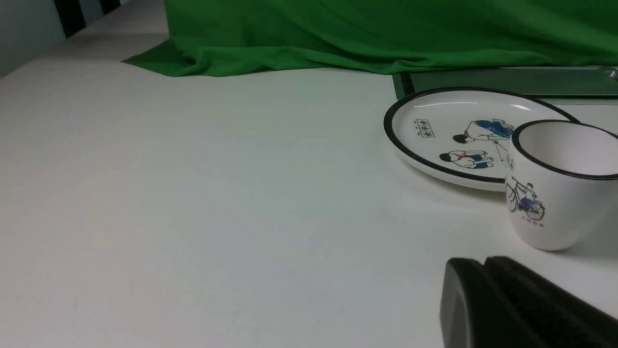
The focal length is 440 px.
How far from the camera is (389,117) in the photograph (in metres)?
0.450

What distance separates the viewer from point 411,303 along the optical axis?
0.927ft

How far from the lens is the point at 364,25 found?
59.6cm

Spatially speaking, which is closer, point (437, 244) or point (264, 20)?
point (437, 244)

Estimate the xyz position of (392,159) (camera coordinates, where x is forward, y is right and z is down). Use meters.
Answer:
(0.425, 0.081, -0.020)

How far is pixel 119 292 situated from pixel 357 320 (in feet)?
0.531

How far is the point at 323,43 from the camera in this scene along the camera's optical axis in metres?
0.617

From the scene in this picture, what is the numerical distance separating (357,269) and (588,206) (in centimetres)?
15.1

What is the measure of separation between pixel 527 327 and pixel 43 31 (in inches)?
41.95

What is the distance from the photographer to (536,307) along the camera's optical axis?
9.2 cm

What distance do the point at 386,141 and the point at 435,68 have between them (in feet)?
0.649

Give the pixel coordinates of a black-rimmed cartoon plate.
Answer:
(475,136)

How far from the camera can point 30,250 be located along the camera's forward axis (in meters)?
0.336

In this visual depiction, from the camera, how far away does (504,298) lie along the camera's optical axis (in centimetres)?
9.5

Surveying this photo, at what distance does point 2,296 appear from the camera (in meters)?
0.299

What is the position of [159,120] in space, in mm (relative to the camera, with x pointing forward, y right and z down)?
(509, -176, -69)

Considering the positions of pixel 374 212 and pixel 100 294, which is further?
pixel 374 212

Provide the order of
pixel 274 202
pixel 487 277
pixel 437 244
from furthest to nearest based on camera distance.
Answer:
pixel 274 202 > pixel 437 244 > pixel 487 277
